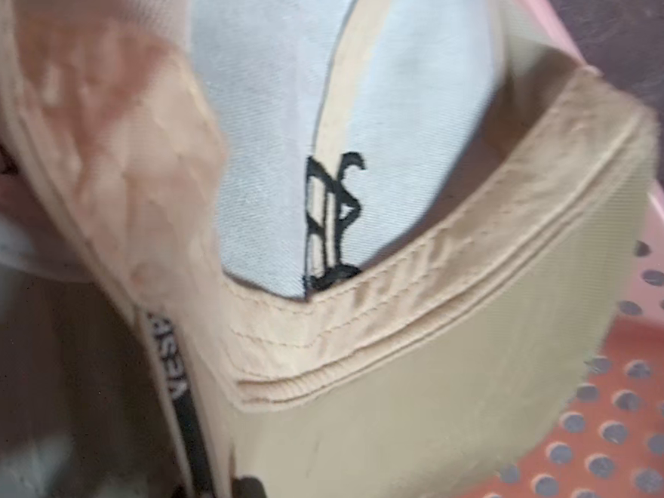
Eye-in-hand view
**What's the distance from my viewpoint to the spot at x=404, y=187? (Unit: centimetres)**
I'd estimate 15.4 centimetres.

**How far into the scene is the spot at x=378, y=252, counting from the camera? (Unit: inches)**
Looks like 5.9 inches.

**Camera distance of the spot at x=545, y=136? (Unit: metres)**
Maybe 0.177 metres.

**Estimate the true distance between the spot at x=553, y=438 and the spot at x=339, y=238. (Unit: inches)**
Looks like 6.1 inches.

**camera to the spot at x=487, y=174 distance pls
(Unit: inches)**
Estimated at 6.8 inches.

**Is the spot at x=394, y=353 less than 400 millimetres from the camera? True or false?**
True.

